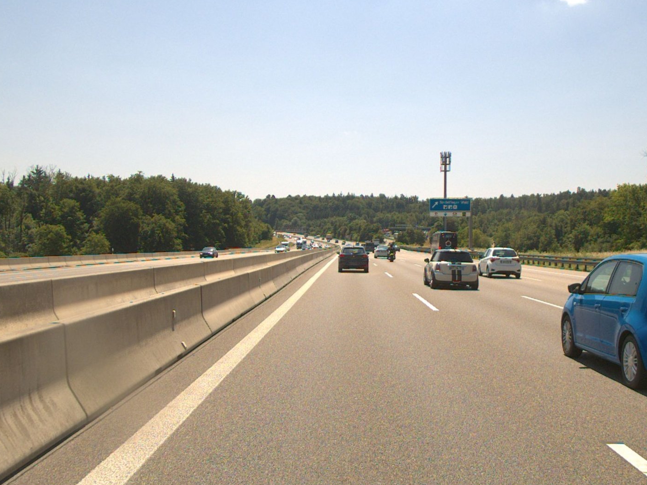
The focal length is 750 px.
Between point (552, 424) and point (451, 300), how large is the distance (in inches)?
572

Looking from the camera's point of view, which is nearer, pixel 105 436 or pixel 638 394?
pixel 105 436

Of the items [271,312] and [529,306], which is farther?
[529,306]

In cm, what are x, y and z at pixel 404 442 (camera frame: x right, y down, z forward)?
(63, 149, 582)

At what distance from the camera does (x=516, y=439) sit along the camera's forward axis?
5863 mm

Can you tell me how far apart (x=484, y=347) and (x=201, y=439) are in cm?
645

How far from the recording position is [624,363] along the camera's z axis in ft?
27.4

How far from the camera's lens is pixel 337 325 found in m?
14.3

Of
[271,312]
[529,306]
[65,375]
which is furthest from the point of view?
[529,306]

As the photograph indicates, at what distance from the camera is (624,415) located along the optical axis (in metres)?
6.74

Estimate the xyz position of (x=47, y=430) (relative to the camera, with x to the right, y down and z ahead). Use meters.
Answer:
(-2.02, 1.31, 5.61)

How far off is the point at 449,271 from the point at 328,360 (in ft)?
51.8

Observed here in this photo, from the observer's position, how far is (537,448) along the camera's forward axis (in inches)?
227

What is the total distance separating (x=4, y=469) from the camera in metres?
4.88

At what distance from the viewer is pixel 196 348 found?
11.0 metres

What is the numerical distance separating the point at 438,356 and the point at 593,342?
2.11m

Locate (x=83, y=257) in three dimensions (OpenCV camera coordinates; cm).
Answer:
(-2176, 126, 6924)

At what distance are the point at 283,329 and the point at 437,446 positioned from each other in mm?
8104

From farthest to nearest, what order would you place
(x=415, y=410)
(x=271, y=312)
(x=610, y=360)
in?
1. (x=271, y=312)
2. (x=610, y=360)
3. (x=415, y=410)

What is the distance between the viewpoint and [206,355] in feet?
34.0

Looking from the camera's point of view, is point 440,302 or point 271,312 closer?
point 271,312

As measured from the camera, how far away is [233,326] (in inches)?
551

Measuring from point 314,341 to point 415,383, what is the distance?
3.76 metres
